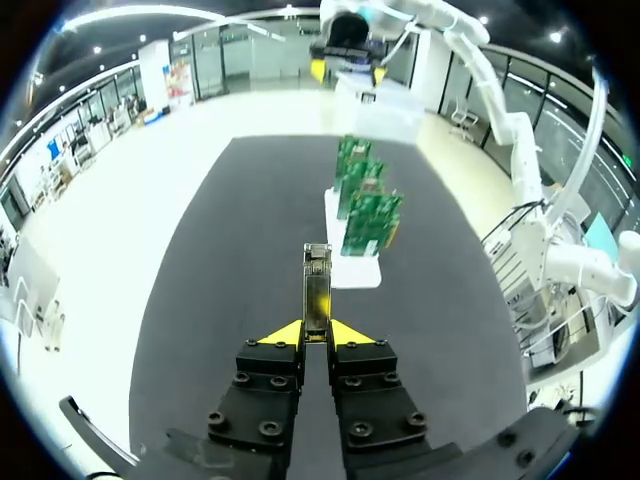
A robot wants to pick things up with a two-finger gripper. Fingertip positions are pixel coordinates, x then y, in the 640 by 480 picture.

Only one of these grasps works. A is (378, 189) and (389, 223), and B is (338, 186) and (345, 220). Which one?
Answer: A

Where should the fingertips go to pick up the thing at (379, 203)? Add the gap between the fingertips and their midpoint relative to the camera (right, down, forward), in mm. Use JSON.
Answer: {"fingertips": [[338, 208], [403, 205]], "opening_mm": 89, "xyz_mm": [62, -45, 246]}

